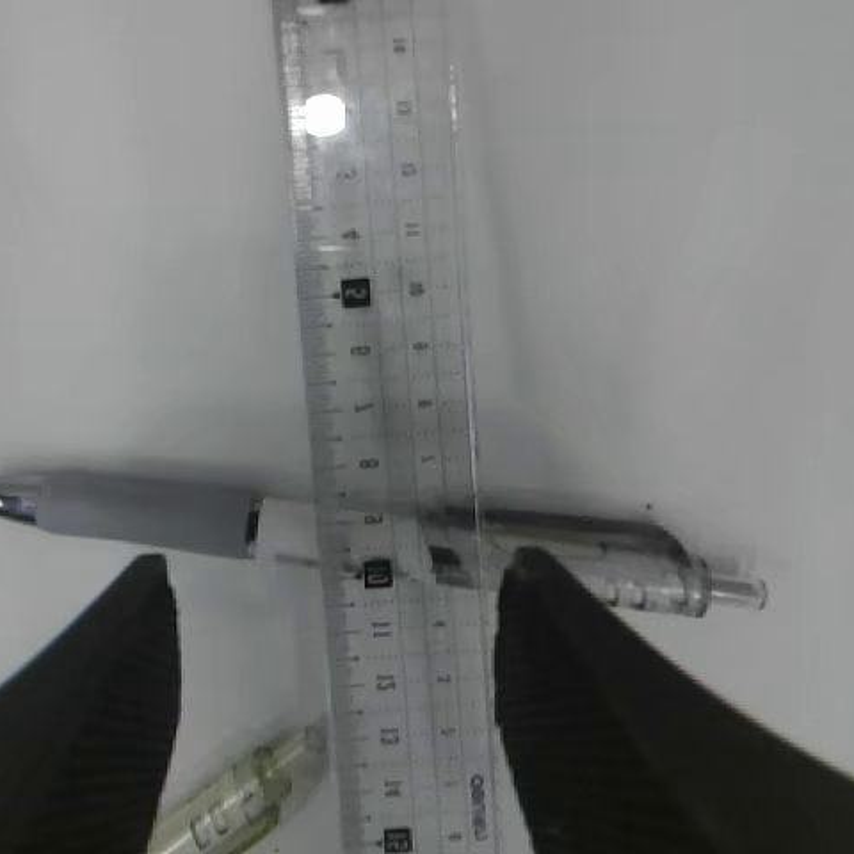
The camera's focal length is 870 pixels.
Q1. how much to nudge the hand left or right for the pen at pixel (299, 529)
In inches, please.
A1. 0.2 inches to the left, approximately.

Q2. The pen at pixel (299, 529): how far in front of the fingers, along the direction the hand points? In inches, please.
A2. It's 1.4 inches.

